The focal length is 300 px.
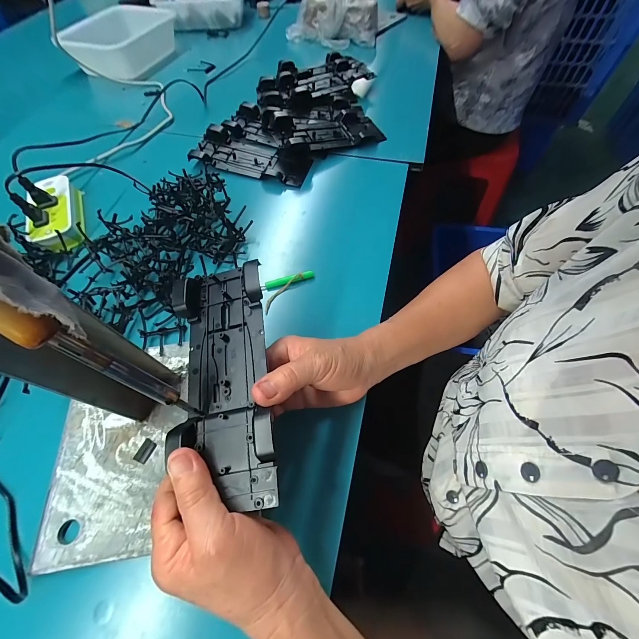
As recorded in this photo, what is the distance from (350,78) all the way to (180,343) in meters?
0.61

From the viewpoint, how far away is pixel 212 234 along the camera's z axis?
0.41m

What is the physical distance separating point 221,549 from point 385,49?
102.2 centimetres

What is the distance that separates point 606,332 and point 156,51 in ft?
3.40

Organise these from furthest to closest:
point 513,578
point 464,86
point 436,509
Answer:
point 464,86 → point 436,509 → point 513,578

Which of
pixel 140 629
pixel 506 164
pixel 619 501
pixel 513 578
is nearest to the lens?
pixel 619 501

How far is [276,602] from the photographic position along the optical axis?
0.585 ft

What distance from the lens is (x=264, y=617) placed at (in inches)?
6.89

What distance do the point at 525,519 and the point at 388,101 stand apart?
0.99m

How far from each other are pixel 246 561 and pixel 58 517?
0.709 ft

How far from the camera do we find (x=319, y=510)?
26.5 cm

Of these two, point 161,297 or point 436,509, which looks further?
point 161,297

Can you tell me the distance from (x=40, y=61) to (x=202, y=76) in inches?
11.86

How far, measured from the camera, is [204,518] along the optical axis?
0.18 metres

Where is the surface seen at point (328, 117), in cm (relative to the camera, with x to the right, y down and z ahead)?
(1.6, -37.2, 54.9)

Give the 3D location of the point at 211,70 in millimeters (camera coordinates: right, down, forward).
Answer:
(-244, -566, 676)

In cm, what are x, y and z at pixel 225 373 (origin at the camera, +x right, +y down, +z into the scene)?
(-7.6, 4.4, 24.1)

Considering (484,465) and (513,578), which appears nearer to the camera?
(513,578)

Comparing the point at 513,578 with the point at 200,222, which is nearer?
the point at 513,578

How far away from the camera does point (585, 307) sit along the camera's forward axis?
0.20 meters

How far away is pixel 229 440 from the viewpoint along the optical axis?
0.708ft

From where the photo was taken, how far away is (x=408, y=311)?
1.047ft

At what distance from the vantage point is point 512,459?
0.733ft
